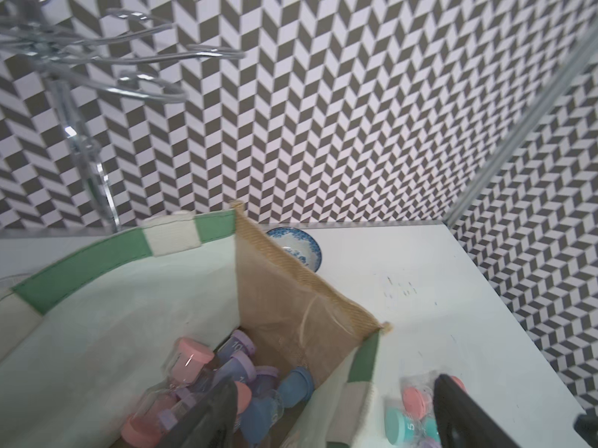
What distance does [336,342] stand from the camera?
25.2 cm

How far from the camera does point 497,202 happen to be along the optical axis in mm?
670

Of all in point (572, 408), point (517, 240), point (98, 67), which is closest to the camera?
point (98, 67)

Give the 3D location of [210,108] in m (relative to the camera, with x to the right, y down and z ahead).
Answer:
(-0.140, -0.173, 0.424)

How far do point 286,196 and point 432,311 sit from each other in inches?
15.79

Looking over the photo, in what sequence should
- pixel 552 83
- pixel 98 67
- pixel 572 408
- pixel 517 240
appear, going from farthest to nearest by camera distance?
1. pixel 517 240
2. pixel 552 83
3. pixel 572 408
4. pixel 98 67

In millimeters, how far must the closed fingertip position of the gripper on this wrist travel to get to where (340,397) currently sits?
128

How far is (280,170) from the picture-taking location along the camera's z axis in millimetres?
527

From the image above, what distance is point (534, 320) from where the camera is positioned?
22.63 inches

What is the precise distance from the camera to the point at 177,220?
0.764ft

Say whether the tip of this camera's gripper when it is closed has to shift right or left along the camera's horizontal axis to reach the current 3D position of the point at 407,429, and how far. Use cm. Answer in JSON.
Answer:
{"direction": "right", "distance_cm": 14.9}

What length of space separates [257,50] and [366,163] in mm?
306

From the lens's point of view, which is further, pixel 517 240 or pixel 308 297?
pixel 517 240

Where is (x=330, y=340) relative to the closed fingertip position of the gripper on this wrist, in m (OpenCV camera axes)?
(0.027, 0.061, 0.167)

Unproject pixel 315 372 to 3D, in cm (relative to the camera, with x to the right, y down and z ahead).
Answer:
(2.4, 18.9, 33.0)

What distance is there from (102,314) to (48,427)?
0.089m

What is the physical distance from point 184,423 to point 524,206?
823 mm

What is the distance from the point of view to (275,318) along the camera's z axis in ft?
1.061

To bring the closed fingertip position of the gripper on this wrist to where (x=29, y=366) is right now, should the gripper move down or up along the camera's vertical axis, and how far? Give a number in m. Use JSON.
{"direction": "down", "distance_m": 0.034}

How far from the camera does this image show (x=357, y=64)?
16.66 inches

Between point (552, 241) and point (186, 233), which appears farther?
point (552, 241)

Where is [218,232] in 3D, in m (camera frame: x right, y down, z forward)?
(-0.080, 0.009, 0.259)

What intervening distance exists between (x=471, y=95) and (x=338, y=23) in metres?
0.338

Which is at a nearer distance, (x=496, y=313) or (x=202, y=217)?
(x=202, y=217)

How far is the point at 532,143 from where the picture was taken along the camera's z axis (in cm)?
59.5

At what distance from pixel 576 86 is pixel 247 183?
742 mm

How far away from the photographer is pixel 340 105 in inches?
18.29
